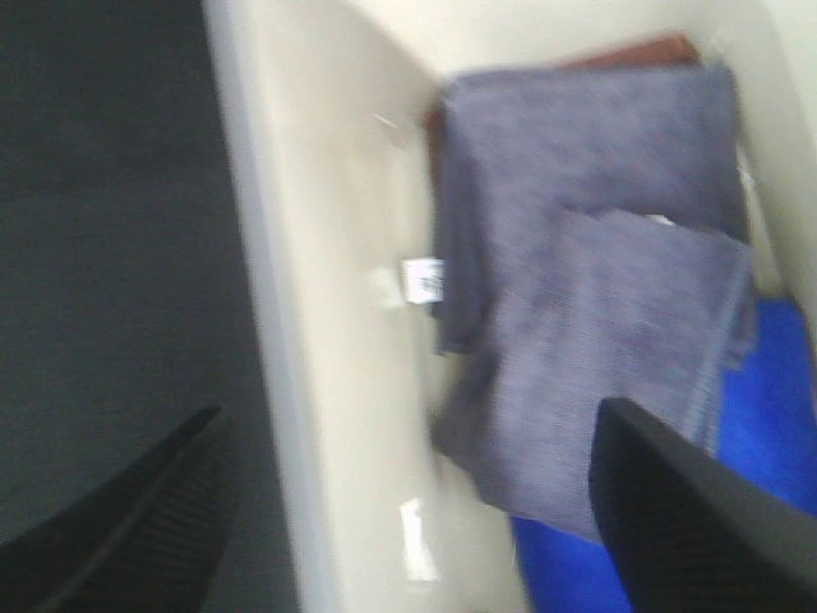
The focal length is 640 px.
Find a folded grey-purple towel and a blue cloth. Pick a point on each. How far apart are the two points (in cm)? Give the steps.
Folded grey-purple towel: pixel (600, 321), depth ≈ 36.0 cm
Blue cloth: pixel (766, 423), depth ≈ 35.4 cm
Difference in the image plane ≈ 10.5 cm
Depth difference = 36.0 - 35.4 = 0.6 cm
Straight-line distance = √(difference in the image plane² + depth difference²) = √(10.5² + 0.6²) = 10.5 cm
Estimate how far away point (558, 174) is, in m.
0.384
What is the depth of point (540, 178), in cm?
38.6
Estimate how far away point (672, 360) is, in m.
0.346
